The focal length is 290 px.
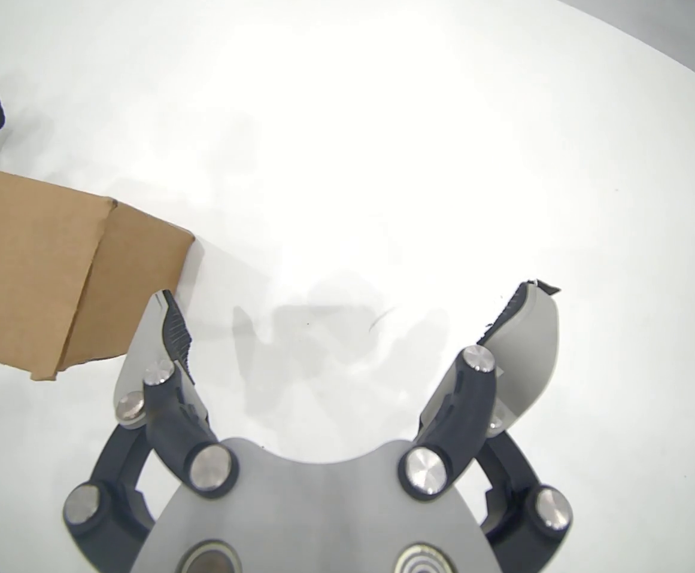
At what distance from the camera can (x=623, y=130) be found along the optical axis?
210 mm

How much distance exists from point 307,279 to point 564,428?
20.6 centimetres

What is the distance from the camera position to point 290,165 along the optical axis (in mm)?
196

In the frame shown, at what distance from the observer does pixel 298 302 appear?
0.193m

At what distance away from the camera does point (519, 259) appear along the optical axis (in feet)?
0.665

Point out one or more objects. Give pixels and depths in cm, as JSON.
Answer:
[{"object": "carton", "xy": [46, 266], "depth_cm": 10.8}]

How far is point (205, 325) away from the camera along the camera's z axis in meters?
0.189

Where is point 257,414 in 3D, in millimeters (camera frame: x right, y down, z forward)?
(-62, 85, 190)

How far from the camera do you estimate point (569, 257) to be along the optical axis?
20.4 cm

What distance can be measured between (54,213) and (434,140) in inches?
8.79

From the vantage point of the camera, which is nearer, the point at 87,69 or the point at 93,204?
the point at 93,204

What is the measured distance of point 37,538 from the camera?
0.585ft

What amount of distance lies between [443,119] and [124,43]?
25.7cm

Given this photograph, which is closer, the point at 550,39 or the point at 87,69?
the point at 87,69

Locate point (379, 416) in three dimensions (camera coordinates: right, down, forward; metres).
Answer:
(0.019, 0.086, 0.194)

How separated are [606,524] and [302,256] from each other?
0.291 meters

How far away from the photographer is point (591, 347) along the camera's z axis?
0.666 ft

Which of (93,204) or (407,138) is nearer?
(93,204)
